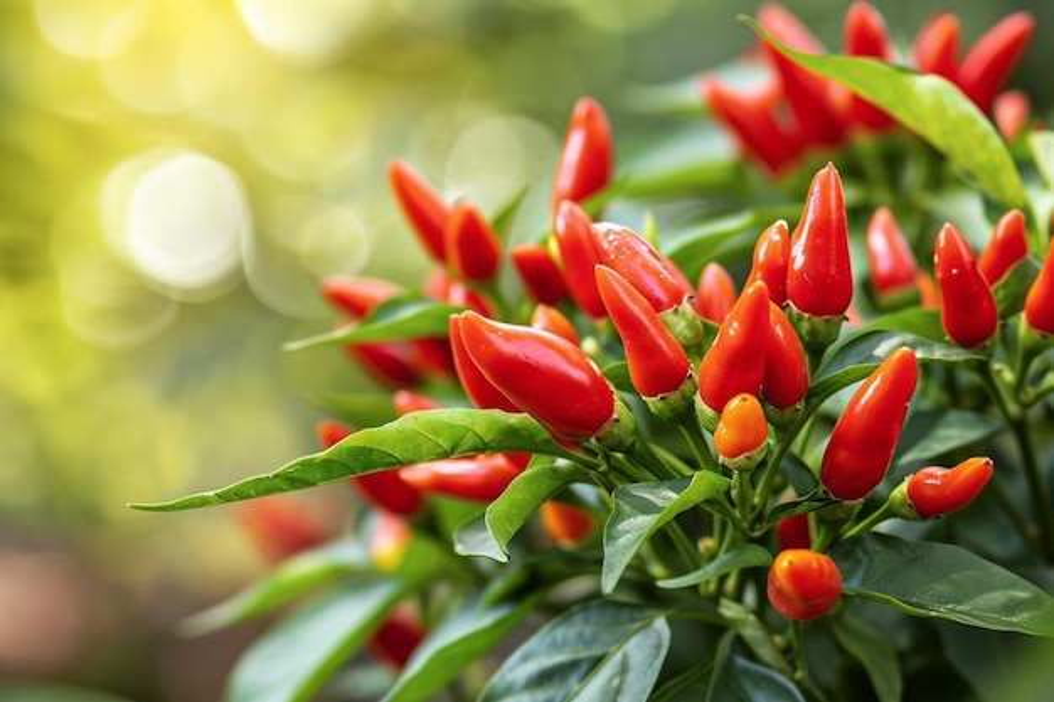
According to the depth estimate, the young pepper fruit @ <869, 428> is 29.2 cm from the camera.
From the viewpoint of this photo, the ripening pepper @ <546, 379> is 29.4 cm away.
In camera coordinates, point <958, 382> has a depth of 37.0 cm.
